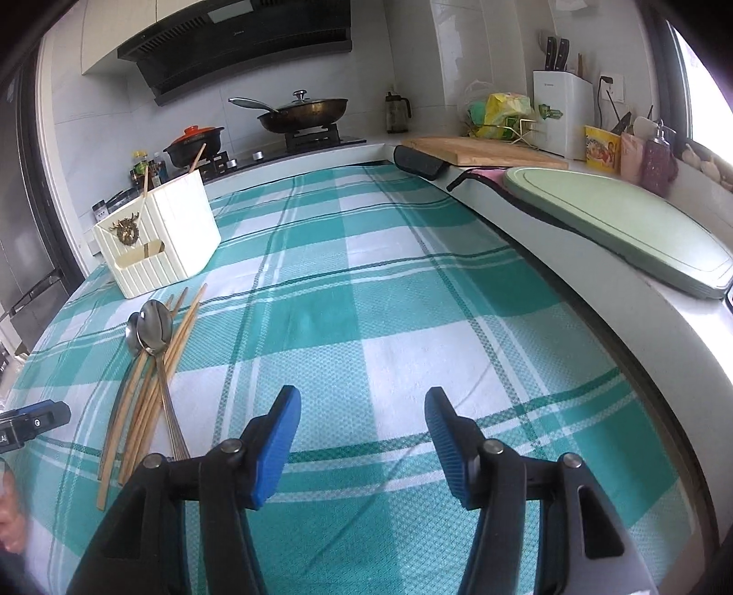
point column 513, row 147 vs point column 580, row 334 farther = point column 513, row 147
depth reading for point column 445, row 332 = 188 mm
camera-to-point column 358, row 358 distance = 182 mm
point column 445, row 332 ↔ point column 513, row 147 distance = 459 mm
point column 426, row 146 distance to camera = 417 mm
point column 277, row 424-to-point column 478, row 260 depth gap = 167 mm
